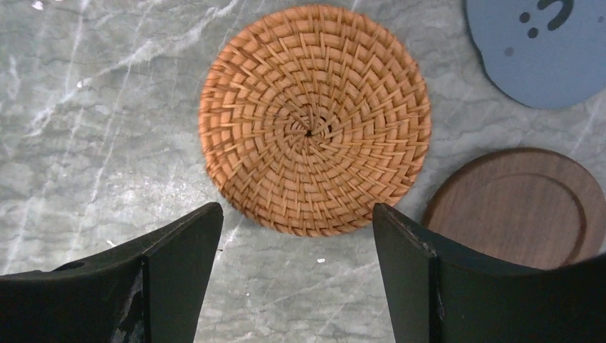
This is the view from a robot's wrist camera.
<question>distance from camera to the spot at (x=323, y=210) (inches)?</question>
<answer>6.2 in from the camera.</answer>
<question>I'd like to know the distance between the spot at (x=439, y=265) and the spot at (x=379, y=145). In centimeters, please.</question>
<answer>I'd say 7.8 cm.</answer>
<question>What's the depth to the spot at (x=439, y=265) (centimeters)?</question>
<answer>The camera is 7.4 cm from the spot at (x=439, y=265).</answer>
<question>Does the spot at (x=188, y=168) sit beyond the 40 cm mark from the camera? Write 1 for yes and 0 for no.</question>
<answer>0</answer>
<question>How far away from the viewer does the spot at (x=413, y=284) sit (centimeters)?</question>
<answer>Looks like 9.1 cm.</answer>
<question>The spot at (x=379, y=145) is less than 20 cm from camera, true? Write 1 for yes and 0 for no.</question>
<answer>1</answer>
